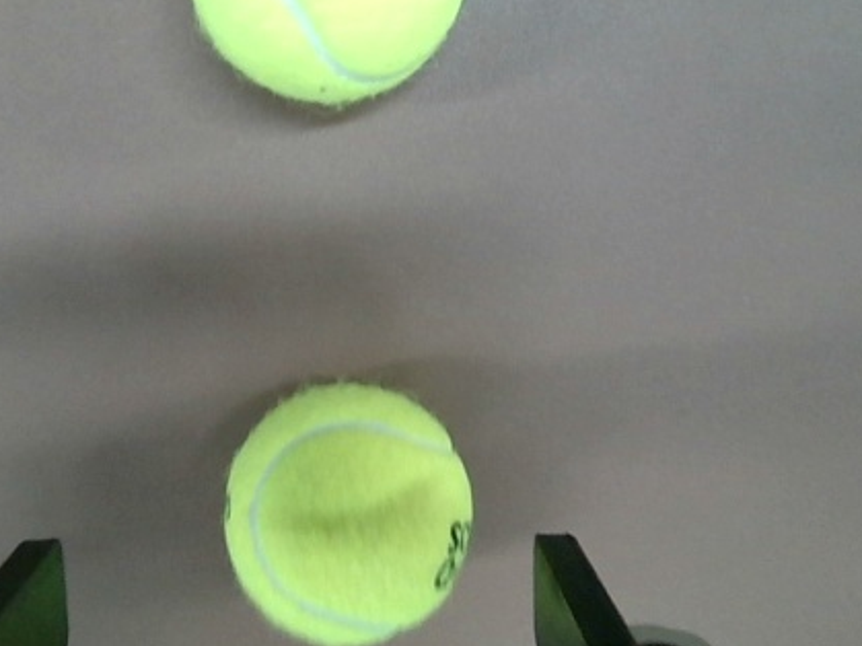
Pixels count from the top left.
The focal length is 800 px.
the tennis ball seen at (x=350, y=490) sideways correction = Right: 11 millimeters.
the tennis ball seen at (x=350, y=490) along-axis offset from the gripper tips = 29 millimeters.
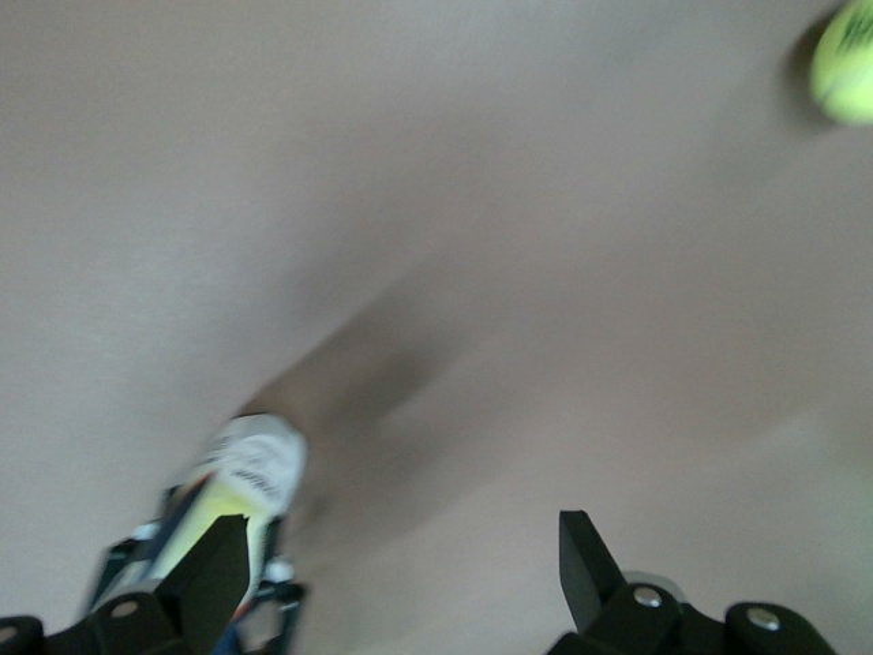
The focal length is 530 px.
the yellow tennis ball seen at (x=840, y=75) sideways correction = Right: 233 millimeters.
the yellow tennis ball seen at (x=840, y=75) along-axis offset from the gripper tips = 144 millimeters.
